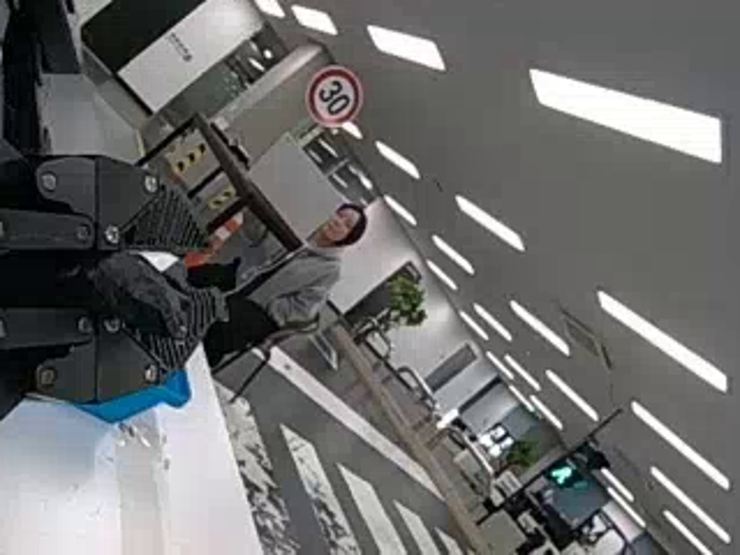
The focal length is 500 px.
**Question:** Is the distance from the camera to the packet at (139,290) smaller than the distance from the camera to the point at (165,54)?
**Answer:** yes

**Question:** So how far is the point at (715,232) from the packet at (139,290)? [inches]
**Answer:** approximately 131.7 inches

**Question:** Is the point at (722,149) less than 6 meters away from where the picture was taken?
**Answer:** yes

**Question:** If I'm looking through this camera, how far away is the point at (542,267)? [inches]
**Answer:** approximately 220.3 inches

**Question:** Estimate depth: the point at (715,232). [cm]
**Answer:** approximately 281.7 centimeters

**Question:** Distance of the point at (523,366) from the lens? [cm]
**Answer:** approximately 794.1 centimeters

